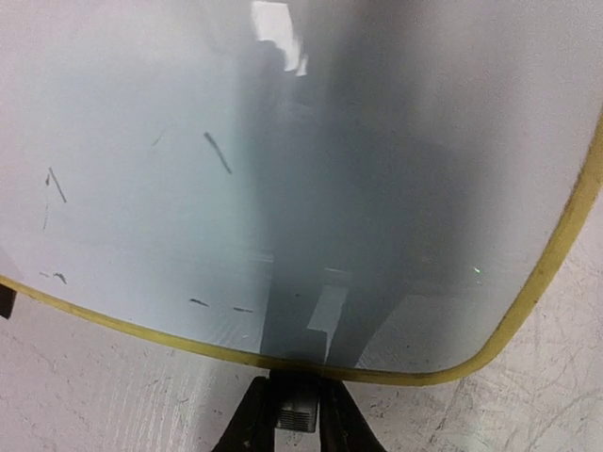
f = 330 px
how far away is point (297, 395) from the camera in this shot
I need it in inches. Return JSON.
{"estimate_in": 3.3}
Please identify which of point (336, 297) and point (33, 355) is nearest the camera. Return JSON.
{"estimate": "point (336, 297)"}
Could you estimate how far point (335, 396) is from the camera? I need it in inches. Return JSON.
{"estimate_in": 3.1}
